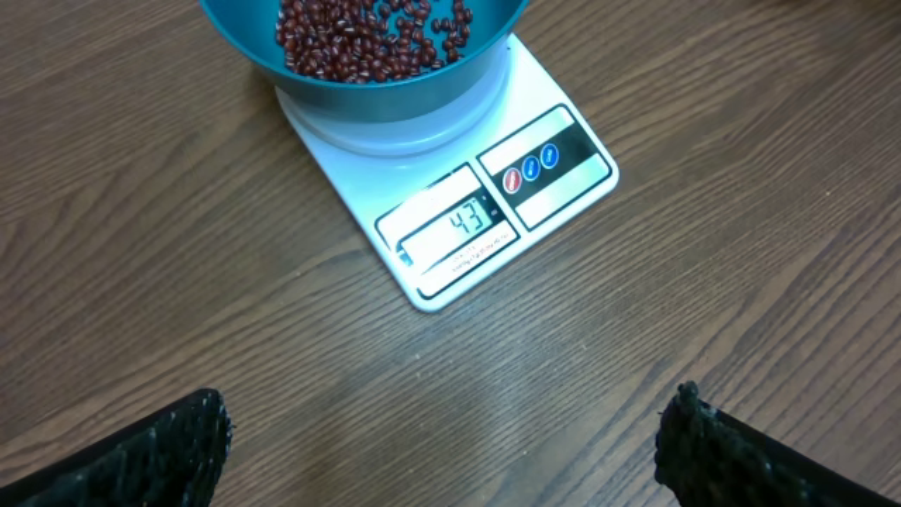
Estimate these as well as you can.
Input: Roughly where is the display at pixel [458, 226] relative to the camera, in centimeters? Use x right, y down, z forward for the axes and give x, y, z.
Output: (0.3, -1.7, 26.6)
